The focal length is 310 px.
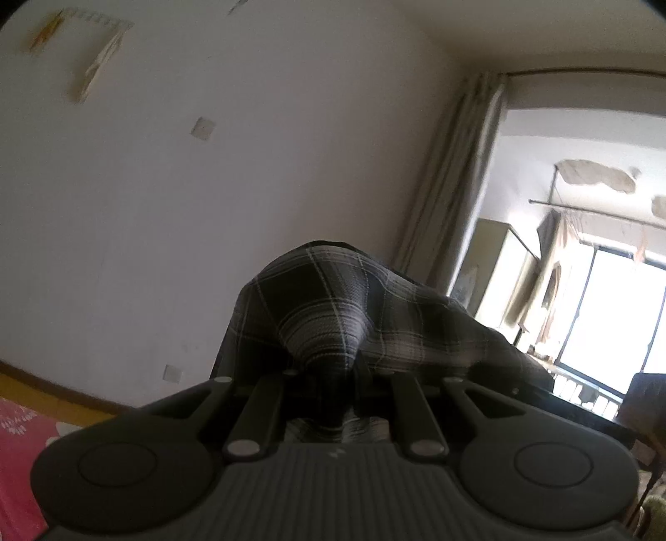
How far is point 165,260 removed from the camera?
1175 millimetres

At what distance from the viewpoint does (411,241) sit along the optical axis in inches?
61.94

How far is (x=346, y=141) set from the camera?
141.1 cm

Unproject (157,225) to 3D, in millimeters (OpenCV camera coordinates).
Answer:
(-729, -243, 1120)

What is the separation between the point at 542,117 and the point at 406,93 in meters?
0.783

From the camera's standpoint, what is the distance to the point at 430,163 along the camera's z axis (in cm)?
156.3

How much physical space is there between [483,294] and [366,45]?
59.13 inches

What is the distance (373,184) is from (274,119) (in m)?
0.606

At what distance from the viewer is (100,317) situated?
3.537 ft

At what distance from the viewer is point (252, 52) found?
42.45 inches

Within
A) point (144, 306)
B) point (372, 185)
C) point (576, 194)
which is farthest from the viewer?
point (576, 194)

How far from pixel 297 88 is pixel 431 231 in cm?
94.1

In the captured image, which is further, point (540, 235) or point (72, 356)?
point (540, 235)

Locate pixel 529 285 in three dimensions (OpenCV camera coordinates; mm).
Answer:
(1304, 4, 1783)

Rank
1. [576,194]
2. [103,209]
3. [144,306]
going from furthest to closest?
[576,194] → [144,306] → [103,209]

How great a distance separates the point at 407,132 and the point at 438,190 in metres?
0.400

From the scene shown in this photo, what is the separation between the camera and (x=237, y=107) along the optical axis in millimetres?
1139

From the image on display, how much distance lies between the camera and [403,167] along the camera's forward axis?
159.5cm

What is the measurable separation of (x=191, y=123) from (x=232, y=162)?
25.8 centimetres

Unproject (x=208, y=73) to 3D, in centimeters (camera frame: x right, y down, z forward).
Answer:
(-53.9, -90.5, 102.6)

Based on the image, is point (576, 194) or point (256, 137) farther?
point (576, 194)

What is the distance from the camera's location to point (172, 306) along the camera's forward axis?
48.84 inches

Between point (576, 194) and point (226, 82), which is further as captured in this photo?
point (576, 194)
